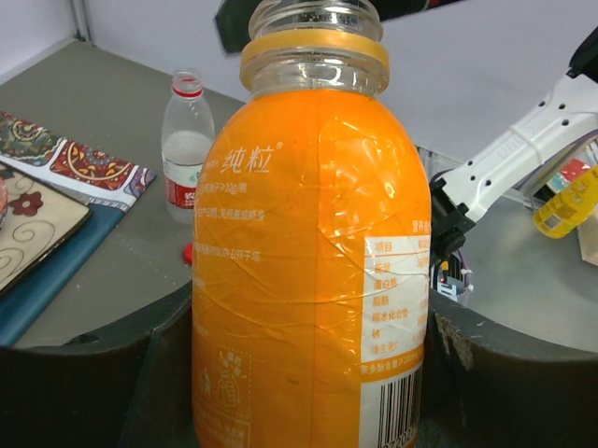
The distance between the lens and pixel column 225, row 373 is 7.8cm.
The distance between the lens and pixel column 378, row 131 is 8.1cm.
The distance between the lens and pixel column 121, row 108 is 65.1cm.
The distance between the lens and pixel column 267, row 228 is 7.4cm.
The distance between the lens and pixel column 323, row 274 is 7.2cm.
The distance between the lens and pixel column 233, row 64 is 75.7cm.
